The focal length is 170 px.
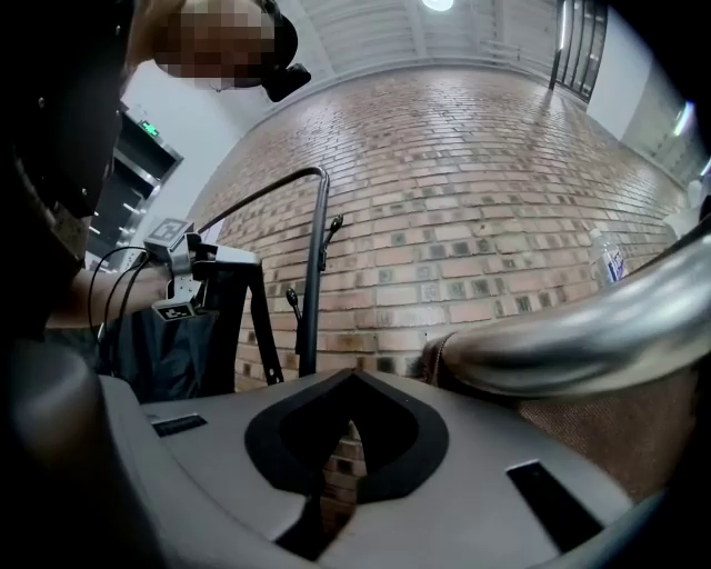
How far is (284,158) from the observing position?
3.485ft

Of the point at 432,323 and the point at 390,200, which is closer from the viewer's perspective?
the point at 432,323

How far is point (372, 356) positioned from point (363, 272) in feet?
0.813

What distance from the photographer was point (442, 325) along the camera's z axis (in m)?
0.401

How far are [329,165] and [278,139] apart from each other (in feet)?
4.165

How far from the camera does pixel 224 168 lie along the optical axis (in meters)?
1.794

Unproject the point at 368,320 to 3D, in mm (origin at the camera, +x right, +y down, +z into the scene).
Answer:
(35, 105, 467)

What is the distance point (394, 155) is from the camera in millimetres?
686

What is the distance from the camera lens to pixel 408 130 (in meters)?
0.744

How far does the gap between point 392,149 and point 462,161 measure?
34.8cm

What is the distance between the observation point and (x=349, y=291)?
516 mm

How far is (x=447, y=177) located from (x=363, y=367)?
2.444 feet

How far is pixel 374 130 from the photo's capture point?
835 mm

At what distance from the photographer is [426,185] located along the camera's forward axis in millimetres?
568

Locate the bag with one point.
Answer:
(168, 345)

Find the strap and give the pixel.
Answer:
(261, 322)

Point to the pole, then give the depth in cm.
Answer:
[314, 277], 28.2 cm

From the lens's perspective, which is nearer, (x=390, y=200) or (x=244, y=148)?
(x=390, y=200)

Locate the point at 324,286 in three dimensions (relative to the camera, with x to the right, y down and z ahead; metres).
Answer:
(-0.102, 0.008, 0.548)

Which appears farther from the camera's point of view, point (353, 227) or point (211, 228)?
point (211, 228)
